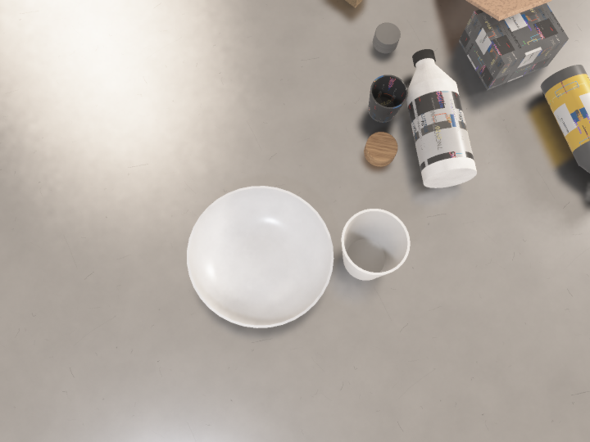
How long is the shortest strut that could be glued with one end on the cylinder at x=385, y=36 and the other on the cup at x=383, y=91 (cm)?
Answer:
7 centimetres
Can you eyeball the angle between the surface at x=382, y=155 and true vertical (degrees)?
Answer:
90°
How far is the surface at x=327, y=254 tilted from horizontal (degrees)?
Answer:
63°
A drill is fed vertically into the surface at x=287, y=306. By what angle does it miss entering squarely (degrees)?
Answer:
39°
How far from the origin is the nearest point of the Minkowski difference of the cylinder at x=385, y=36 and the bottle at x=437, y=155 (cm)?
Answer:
3 centimetres
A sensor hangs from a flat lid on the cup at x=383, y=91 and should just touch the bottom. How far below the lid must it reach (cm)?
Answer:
5 centimetres
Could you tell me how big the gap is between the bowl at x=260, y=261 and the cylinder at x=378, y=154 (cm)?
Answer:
12 centimetres
